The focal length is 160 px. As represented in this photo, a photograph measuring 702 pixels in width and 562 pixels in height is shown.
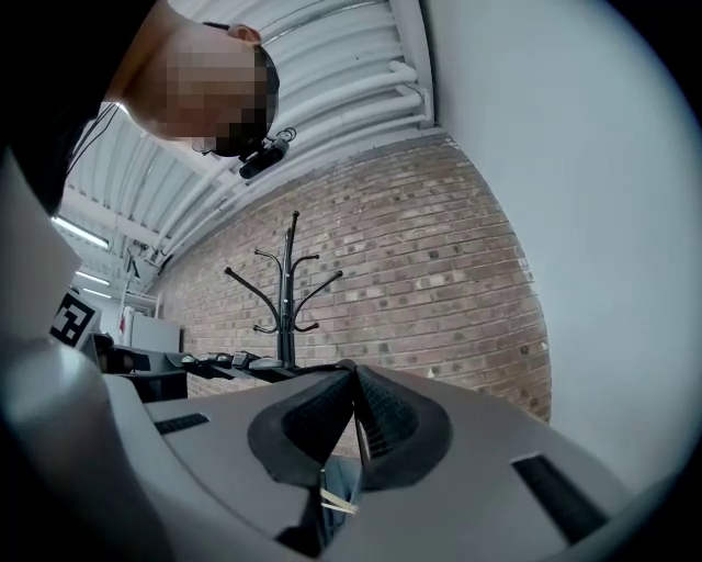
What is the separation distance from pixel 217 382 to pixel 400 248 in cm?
149.8

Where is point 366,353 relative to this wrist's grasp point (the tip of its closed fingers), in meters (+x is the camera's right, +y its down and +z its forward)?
(0.063, 0.243, 0.542)

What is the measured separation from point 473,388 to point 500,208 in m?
0.82

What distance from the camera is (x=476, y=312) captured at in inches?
21.83

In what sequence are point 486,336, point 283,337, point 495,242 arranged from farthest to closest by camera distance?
point 495,242 > point 486,336 > point 283,337

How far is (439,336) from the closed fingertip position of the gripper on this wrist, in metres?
0.60

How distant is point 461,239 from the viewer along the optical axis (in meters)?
0.65

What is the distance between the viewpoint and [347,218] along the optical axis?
0.88 meters

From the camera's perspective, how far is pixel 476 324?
0.54 m

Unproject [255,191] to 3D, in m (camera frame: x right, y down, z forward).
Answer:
(-0.871, -0.801, 1.236)

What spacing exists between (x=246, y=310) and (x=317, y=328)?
0.55 m

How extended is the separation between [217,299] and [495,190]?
1944 mm

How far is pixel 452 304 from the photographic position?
594 mm

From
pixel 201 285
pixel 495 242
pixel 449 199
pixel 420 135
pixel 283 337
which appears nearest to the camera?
pixel 283 337

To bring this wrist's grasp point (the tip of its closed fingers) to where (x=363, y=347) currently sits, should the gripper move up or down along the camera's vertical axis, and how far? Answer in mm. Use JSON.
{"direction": "down", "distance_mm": 219}

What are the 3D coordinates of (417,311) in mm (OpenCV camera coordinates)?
(256, 117, 633)

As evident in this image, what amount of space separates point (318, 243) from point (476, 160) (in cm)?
102.9

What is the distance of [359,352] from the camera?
66.0 cm

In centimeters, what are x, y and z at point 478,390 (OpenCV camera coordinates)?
(47.3, 40.9, 47.0)

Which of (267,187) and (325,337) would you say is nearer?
(325,337)

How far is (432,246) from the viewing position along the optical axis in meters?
0.68

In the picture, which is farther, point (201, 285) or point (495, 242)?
point (201, 285)

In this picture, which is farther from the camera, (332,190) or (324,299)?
(332,190)

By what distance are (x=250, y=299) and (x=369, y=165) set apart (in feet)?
3.79

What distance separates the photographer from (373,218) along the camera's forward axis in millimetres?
821

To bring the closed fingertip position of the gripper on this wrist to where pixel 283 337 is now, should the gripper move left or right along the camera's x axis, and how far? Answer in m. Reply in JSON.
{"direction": "left", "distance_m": 0.198}

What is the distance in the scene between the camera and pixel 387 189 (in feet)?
2.78
